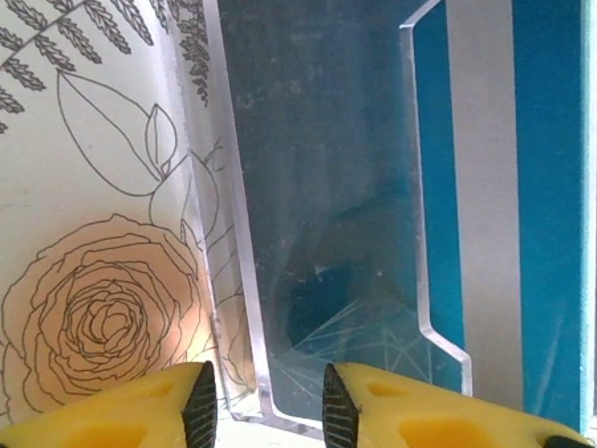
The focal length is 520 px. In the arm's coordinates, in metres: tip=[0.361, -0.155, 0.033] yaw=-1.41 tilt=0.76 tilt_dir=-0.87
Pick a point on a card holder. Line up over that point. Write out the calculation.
Card holder: at (212, 210)
Going straight down, the gripper lands at: (220, 356)
Gap right in the picture ≈ -0.001 m
Gap up in the picture ≈ 0.031 m
Picture right, in the arm's axes = (cos(yaw), sin(yaw)) = (cos(-1.41), sin(-1.41)) = (0.160, -0.987)
Picture up, in the arm's axes = (-sin(yaw), cos(yaw)) = (0.987, 0.160)
Move = gap right * picture right + gap up * picture up = -0.001 * (0.160, -0.987) + 0.031 * (0.987, 0.160) = (0.030, 0.006) m
New position = tip + move = (0.361, -0.155) + (0.030, 0.006) = (0.391, -0.149) m
Distance to move = sqrt(0.030^2 + 0.006^2) = 0.031 m
Lined up already (within 0.02 m)? 0.031 >= 0.02, so no
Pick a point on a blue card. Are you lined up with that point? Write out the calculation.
Blue card: at (547, 143)
Going straight down, the gripper lands at: (220, 356)
Gap right in the picture ≈ 0.018 m
Gap up in the picture ≈ 0.043 m
Picture right, in the arm's axes = (cos(yaw), sin(yaw)) = (cos(-1.41), sin(-1.41)) = (0.160, -0.987)
Picture up, in the arm's axes = (-sin(yaw), cos(yaw)) = (0.987, 0.160)
Move = gap right * picture right + gap up * picture up = 0.018 * (0.160, -0.987) + 0.043 * (0.987, 0.160) = (0.045, -0.011) m
New position = tip + move = (0.361, -0.155) + (0.045, -0.011) = (0.406, -0.166) m
Distance to move = sqrt(0.045^2 + (-0.011)^2) = 0.046 m
Lined up (within 0.02 m)? 0.046 >= 0.02, so no
